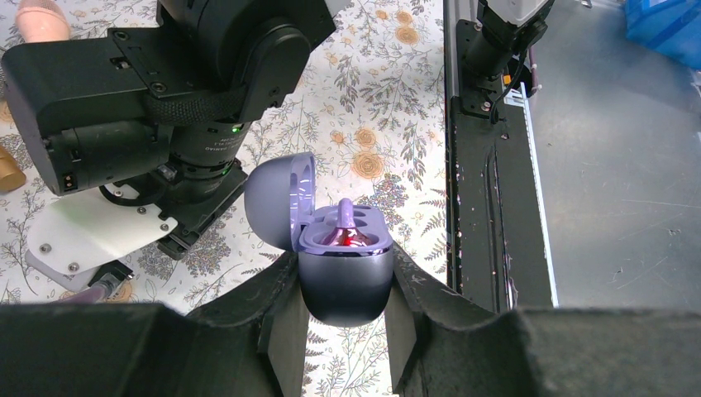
distance camera to the spot at pixel (450, 60)	0.567 metres
the spot at pixel (537, 247) distance from viewpoint	0.460 metres
distance from camera to the spot at pixel (322, 236)	0.099 metres
